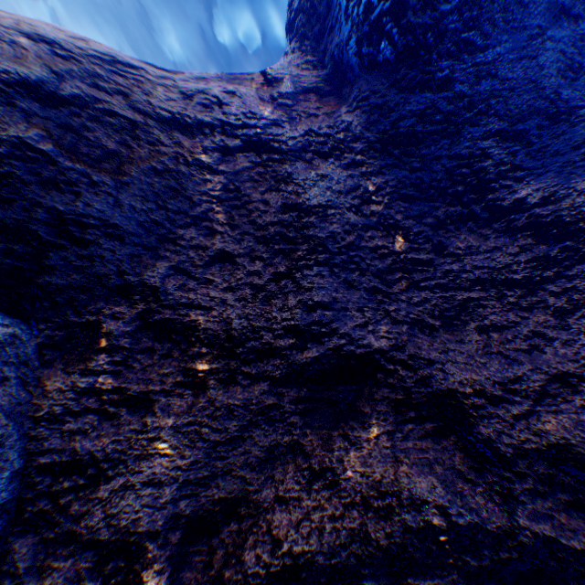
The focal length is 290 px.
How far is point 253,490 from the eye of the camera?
1.76m

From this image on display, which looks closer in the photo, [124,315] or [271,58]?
[124,315]

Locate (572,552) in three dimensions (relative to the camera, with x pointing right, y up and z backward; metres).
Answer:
(1.32, -1.23, -1.38)

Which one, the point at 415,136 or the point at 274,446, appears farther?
the point at 415,136

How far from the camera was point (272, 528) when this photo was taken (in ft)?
5.22

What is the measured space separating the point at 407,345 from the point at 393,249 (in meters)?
0.77

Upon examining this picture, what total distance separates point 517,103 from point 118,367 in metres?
3.39

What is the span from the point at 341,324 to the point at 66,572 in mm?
2000

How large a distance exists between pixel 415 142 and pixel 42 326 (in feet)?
9.76

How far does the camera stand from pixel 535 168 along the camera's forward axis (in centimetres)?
212

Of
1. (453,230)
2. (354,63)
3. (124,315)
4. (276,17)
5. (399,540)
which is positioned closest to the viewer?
(399,540)

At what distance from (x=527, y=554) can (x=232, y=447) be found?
160 cm

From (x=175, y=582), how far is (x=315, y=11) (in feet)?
15.8

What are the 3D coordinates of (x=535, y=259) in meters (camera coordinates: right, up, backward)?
(1.65, 0.23, -1.98)

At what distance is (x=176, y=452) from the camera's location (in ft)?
5.81

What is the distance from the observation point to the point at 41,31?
2.00 metres

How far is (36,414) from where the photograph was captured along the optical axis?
5.37ft

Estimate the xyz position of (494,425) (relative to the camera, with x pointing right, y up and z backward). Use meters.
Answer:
(1.12, -0.74, -1.62)

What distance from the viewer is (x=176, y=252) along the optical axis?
2178 mm

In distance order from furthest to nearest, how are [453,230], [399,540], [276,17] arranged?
[276,17], [453,230], [399,540]

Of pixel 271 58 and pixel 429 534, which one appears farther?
pixel 271 58

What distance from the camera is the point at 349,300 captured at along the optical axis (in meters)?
2.18

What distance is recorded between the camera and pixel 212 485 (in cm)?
175
